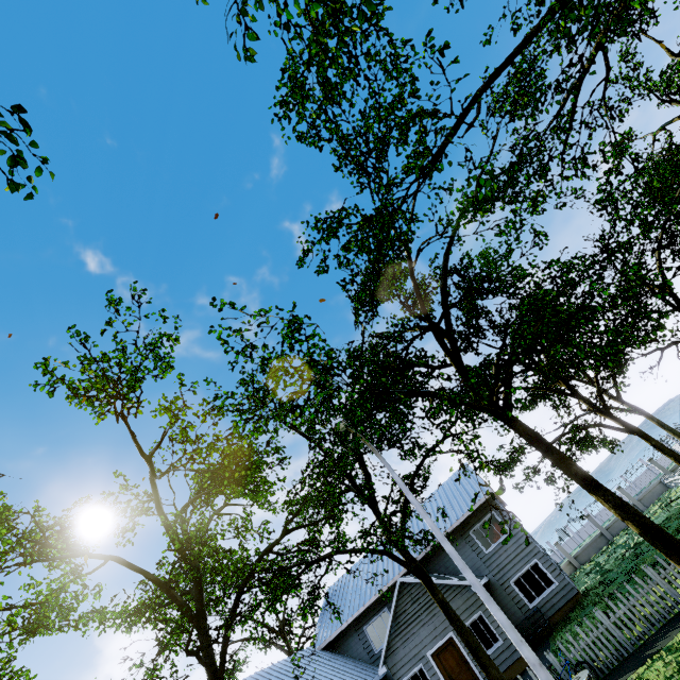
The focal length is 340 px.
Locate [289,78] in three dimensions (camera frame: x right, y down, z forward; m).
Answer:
(-1.07, -5.54, 7.19)

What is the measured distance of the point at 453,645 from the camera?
16.8 meters

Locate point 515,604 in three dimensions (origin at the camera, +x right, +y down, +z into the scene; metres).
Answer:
(9.63, 14.46, 18.62)

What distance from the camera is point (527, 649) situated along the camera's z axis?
8.05 meters

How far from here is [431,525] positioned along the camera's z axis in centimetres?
1010

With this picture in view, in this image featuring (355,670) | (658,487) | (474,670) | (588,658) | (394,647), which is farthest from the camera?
(658,487)

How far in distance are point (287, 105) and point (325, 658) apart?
27.4 meters

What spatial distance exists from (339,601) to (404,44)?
1197 inches

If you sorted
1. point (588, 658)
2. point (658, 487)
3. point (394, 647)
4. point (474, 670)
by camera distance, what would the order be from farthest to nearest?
point (658, 487), point (394, 647), point (474, 670), point (588, 658)

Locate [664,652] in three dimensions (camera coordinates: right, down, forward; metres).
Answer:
(8.09, 7.79, 8.47)

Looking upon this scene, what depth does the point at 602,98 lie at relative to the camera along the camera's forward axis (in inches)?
271

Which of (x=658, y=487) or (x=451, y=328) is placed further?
(x=658, y=487)

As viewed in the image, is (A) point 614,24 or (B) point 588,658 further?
(B) point 588,658

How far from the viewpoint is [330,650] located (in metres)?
21.6

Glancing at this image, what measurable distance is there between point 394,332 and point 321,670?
63.2ft

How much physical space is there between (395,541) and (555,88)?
1384cm

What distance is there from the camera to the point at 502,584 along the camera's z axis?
1925 centimetres

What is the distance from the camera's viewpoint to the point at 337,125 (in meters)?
9.26

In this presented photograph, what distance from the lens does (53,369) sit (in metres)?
8.93

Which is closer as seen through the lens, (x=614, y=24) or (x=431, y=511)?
(x=614, y=24)

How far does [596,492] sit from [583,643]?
503 centimetres

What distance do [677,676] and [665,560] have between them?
797 cm

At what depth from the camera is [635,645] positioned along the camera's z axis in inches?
390
